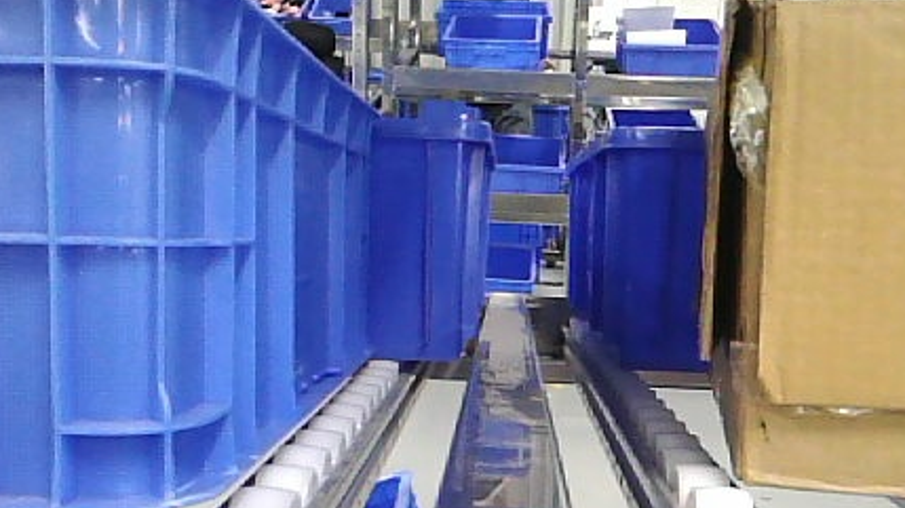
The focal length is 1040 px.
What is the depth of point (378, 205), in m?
0.726
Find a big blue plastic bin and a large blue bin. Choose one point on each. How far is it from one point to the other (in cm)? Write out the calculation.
Big blue plastic bin: at (638, 184), depth ≈ 73.1 cm
Large blue bin: at (66, 325), depth ≈ 30.7 cm
Offset across the image ≈ 25.1 cm
Depth offset = 73.1 - 30.7 = 42.4 cm
Straight-line distance = √(offset across the image² + depth offset²) = √(25.1² + 42.4²) = 49.3 cm
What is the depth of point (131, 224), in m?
0.305
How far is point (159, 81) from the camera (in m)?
0.301
